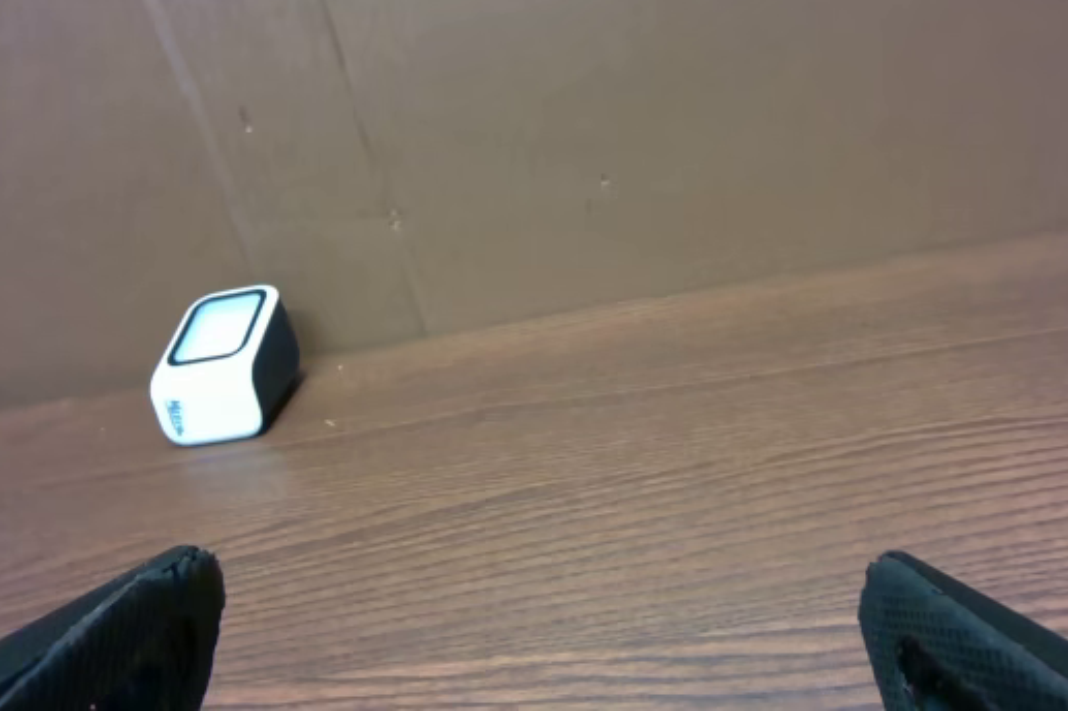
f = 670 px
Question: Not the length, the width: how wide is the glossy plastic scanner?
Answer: Roughly 12 centimeters.

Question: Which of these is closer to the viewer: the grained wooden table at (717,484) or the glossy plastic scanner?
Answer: The grained wooden table is closer.

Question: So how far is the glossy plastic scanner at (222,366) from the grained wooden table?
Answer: 39 centimeters or so.

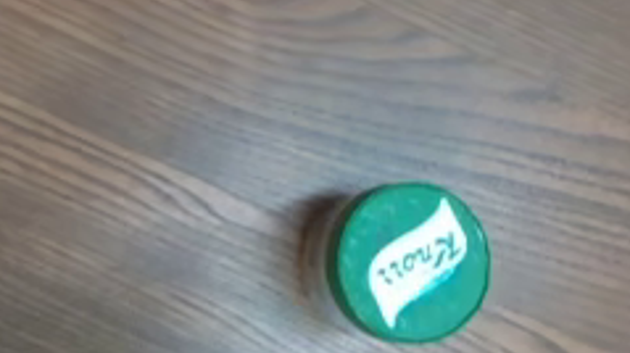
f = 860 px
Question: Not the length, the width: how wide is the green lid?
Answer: Roughly 7 centimeters.

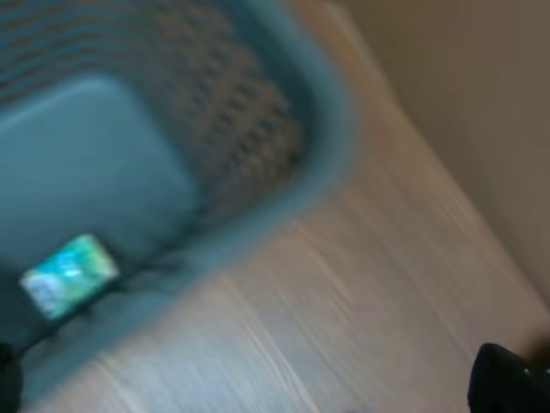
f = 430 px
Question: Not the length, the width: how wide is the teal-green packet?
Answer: Roughly 6 centimeters.

